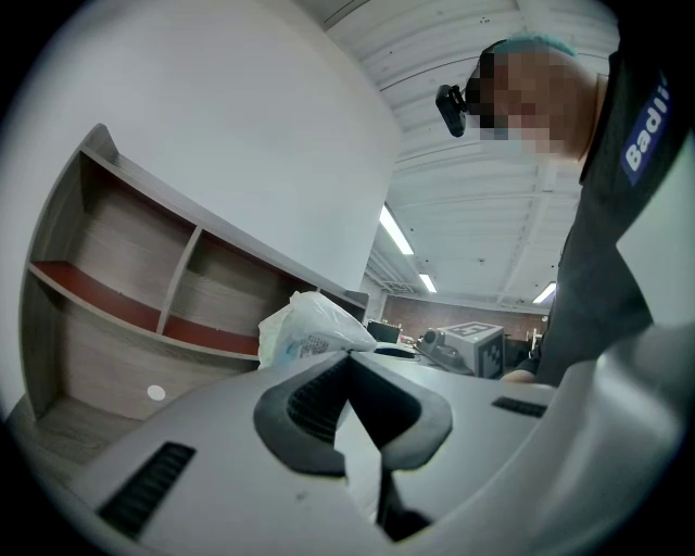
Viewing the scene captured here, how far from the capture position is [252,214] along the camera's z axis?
40.8 centimetres

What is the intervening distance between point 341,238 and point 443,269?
365.1 cm

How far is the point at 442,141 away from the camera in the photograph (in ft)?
3.766

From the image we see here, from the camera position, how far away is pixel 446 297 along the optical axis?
4.412 metres

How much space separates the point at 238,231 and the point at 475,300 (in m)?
5.487

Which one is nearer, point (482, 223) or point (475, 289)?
point (482, 223)

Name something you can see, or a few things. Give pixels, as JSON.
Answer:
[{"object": "pack", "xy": [310, 329]}]

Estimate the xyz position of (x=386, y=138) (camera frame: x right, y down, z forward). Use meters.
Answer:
(0.273, -0.985, 0.947)

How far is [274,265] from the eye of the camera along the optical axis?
13.55 inches

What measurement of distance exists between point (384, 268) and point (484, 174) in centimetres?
327.9

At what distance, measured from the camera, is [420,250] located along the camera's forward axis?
3129 millimetres

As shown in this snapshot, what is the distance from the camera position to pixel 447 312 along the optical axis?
438.9 centimetres

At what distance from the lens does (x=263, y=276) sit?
44.4cm

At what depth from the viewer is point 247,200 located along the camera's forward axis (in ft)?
1.283

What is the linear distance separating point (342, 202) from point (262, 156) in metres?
0.367

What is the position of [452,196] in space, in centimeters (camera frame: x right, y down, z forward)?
(128.6, -99.4, 169.8)

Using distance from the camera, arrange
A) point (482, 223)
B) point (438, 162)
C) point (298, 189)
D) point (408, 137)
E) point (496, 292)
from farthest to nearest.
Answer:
point (496, 292) → point (482, 223) → point (438, 162) → point (408, 137) → point (298, 189)

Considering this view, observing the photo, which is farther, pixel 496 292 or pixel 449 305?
pixel 449 305
